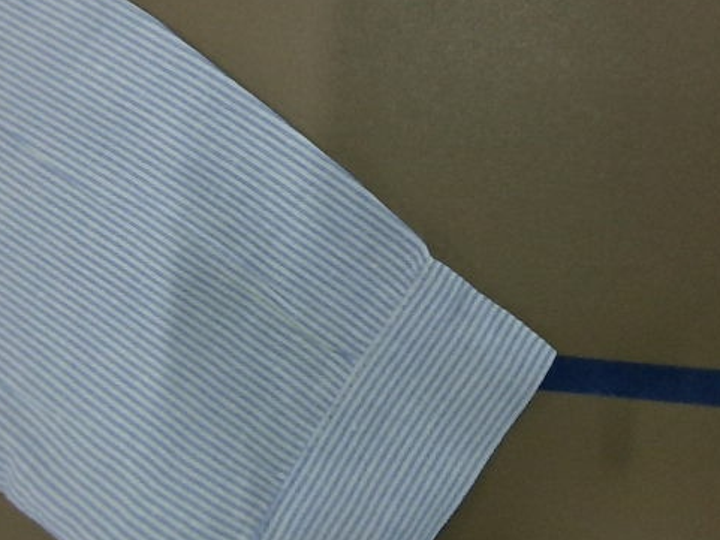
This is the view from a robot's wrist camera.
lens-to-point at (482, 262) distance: 19.2cm
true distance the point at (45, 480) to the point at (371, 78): 14.6cm
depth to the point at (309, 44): 19.8cm
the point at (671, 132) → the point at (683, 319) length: 5.1cm
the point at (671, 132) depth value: 18.7cm
